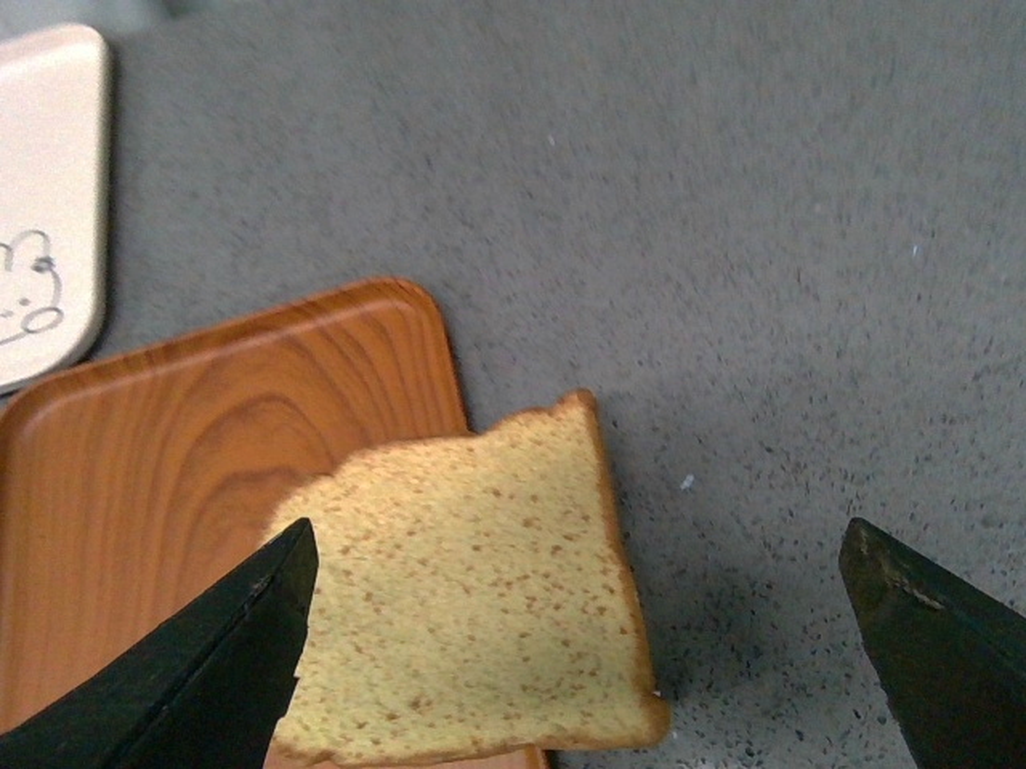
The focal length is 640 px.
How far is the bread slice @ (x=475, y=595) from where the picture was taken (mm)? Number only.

216

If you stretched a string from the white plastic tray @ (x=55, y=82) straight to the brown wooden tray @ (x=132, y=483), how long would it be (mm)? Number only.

304

